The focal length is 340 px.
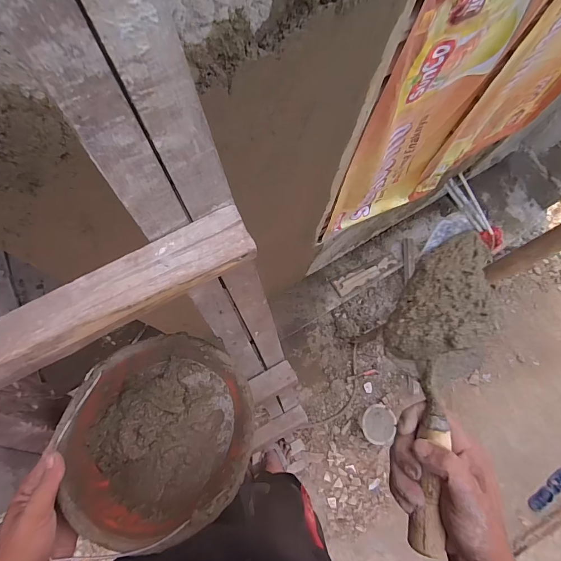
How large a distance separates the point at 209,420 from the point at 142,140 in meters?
0.391

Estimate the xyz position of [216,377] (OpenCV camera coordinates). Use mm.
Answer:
(-97, 146, 511)

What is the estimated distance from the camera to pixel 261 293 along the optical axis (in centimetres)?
43.8

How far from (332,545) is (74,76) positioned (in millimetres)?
2464

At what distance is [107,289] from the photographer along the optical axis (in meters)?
0.265

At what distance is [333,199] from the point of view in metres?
1.350

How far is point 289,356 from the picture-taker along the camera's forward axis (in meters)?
2.229

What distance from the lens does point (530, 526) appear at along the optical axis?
6.317ft

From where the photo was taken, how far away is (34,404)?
399mm

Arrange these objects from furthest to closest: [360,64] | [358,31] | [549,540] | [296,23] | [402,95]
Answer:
[549,540], [402,95], [360,64], [358,31], [296,23]

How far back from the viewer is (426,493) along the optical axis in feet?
1.015

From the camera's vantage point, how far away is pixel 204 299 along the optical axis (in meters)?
0.384

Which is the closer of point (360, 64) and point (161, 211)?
point (161, 211)

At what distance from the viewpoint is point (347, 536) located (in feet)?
6.645

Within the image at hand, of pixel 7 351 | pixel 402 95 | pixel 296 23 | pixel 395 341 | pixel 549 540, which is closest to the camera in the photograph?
pixel 7 351

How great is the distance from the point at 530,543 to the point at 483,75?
7.506ft

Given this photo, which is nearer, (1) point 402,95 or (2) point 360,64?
(2) point 360,64

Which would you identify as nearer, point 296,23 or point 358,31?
point 296,23

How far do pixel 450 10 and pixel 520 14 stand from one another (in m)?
0.347

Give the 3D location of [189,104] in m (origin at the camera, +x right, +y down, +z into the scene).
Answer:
(-0.060, -0.114, 0.223)

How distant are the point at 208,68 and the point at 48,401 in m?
0.529

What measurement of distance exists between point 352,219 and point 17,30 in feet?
5.568

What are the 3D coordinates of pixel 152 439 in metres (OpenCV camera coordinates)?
(-0.182, 0.225, 0.476)
